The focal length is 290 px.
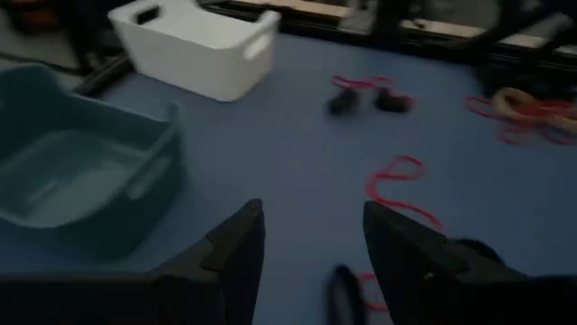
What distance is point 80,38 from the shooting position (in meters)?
1.662

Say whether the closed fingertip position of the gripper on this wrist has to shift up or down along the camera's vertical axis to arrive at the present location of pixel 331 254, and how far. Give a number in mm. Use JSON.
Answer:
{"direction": "down", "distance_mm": 59}

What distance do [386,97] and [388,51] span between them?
17.5cm

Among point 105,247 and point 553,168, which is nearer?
point 105,247

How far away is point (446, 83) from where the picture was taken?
45.7cm

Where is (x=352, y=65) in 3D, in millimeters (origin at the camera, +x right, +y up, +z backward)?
(101, 164, -480)

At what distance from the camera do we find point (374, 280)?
0.242 meters

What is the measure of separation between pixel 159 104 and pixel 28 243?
0.210m

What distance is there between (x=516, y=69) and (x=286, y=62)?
370 mm

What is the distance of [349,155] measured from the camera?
339 millimetres

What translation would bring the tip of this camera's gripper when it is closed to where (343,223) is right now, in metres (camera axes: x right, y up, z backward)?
(0.041, -0.037, -0.169)

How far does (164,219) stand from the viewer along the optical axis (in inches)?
10.69

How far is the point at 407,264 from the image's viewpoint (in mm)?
76

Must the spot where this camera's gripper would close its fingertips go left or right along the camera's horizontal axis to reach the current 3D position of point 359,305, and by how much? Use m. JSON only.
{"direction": "right", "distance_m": 0.042}

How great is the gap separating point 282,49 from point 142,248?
1.281 ft

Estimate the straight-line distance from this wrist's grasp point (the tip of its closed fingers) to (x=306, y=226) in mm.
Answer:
169

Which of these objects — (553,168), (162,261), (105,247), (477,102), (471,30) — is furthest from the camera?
(471,30)

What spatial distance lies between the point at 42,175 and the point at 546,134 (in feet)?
1.964

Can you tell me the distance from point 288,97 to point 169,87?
171mm

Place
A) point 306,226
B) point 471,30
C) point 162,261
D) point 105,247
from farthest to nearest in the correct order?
point 471,30 > point 306,226 > point 162,261 > point 105,247

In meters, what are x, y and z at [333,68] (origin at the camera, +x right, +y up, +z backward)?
(0.069, 0.156, -0.470)

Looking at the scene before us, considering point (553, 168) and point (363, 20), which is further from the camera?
point (363, 20)

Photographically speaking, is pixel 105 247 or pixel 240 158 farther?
pixel 240 158

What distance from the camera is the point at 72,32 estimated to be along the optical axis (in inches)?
64.12

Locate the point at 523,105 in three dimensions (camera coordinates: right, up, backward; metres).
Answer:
(0.328, 0.084, -0.407)

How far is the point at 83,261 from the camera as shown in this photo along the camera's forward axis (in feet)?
0.794

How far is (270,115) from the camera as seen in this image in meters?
0.383
